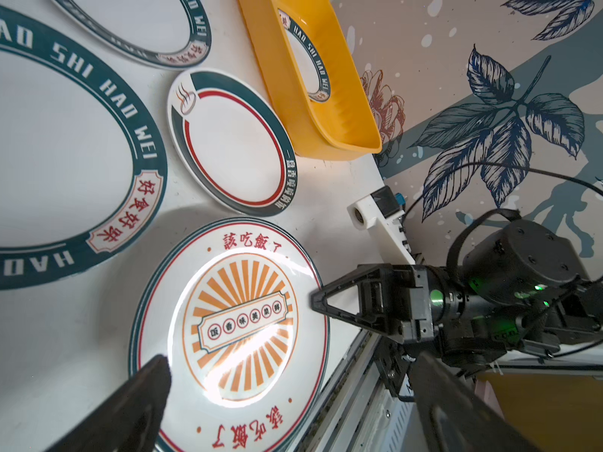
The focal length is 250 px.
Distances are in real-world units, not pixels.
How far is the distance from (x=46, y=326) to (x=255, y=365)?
147 millimetres

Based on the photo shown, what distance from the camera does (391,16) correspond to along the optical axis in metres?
0.624

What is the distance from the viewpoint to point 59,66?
0.184 meters

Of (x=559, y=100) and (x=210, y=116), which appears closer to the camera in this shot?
(x=210, y=116)

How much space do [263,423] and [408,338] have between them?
0.471 feet

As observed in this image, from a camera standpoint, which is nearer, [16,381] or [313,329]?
[16,381]

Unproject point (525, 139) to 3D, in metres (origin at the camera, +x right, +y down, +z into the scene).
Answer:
(0.460, -0.168, 0.541)

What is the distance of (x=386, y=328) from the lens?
259 mm

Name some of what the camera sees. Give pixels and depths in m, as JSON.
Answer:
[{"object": "sunburst plate", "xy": [236, 332], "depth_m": 0.214}, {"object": "plastic bin", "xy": [329, 144], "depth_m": 0.361}, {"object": "green-rimmed plate", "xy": [28, 156], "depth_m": 0.164}]

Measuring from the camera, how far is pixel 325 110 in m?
0.533

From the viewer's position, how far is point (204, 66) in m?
0.285

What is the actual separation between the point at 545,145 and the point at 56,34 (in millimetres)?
756

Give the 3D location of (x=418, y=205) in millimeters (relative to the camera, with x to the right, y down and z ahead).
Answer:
(314, -52, 700)

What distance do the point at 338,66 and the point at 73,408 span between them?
620 mm

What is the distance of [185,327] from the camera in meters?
0.186

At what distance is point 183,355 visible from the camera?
18.4 cm

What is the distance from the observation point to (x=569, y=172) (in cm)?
51.8

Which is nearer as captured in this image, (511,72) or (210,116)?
(210,116)
